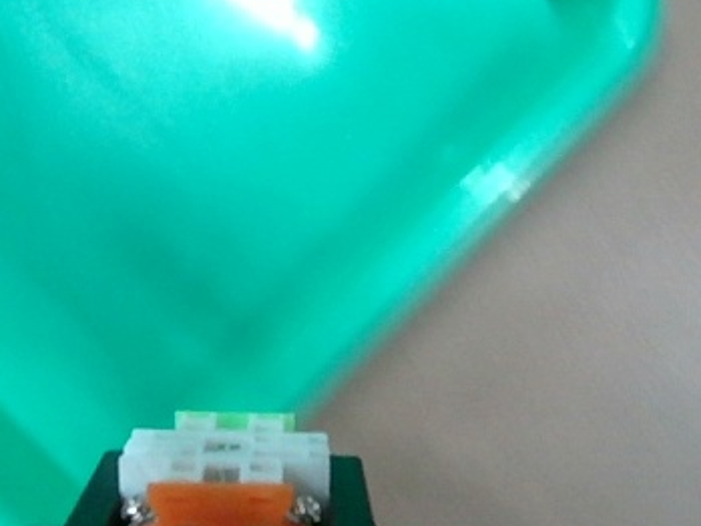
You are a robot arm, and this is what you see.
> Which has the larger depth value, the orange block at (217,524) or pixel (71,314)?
pixel (71,314)
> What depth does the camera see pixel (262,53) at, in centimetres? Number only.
23
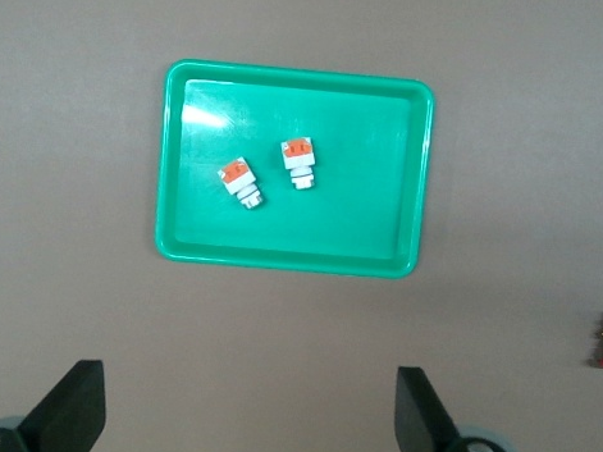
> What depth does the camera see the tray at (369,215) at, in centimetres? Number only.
66
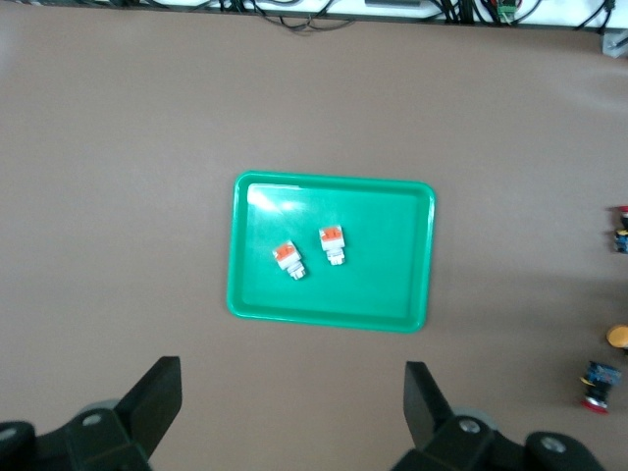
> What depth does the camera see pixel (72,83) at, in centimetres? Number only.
68
